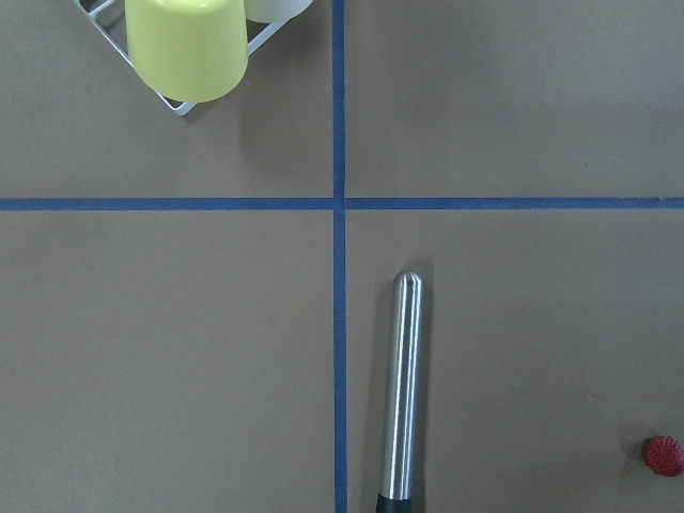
Q: How far away does pixel (246, 381) sit from the point where this was shot? Don't use digits.
A: Forty centimetres.
Q: For this image, determine the depth of pixel (295, 258). Don't use digits.
A: Forty centimetres.
Q: What distance separates pixel (498, 78) from pixel (615, 335)? Don't use digits.
A: Twenty-three centimetres.
Q: From the camera, how far is pixel (498, 78)? Don't use digits.
A: Forty-one centimetres.
